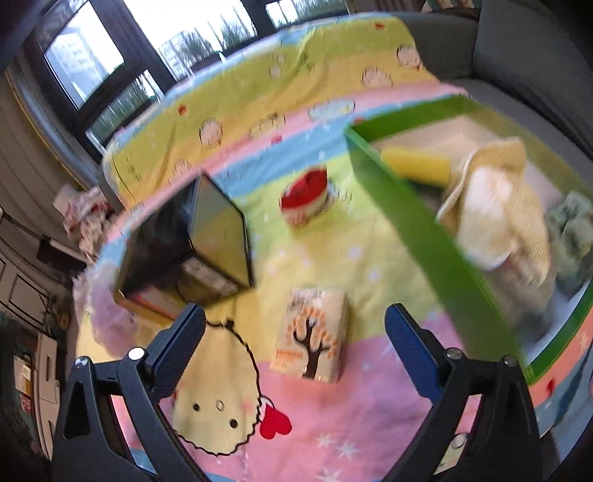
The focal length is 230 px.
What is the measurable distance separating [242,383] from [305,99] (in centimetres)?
52.6

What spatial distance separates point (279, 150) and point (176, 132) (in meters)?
0.319

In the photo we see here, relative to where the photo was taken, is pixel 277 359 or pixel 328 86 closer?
pixel 277 359

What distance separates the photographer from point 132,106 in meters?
0.835

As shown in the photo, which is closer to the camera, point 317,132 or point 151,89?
point 317,132

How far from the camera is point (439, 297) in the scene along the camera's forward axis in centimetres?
15.1

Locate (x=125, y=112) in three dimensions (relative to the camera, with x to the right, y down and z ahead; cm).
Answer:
(-96.7, -73.1, 83.8)

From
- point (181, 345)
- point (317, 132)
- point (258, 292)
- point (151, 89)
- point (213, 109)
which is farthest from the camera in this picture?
point (151, 89)

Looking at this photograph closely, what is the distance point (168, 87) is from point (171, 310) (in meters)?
1.164

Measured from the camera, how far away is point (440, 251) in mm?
122

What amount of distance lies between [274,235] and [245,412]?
0.188 meters

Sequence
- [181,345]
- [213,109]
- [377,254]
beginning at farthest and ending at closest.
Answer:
[213,109], [377,254], [181,345]

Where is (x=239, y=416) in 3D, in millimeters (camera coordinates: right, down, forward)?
(-51, 151, 151)

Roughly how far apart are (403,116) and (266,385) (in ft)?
0.993

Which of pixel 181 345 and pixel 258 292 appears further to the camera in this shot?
pixel 258 292

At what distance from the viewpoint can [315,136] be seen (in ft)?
1.144

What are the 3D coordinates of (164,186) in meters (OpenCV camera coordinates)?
(-0.346, -0.147, 0.506)

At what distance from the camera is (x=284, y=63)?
411 mm

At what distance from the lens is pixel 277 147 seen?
0.374 meters

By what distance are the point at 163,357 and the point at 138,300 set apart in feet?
0.556

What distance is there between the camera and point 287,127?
1.337 feet

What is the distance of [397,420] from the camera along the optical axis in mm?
112

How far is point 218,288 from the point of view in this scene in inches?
7.84
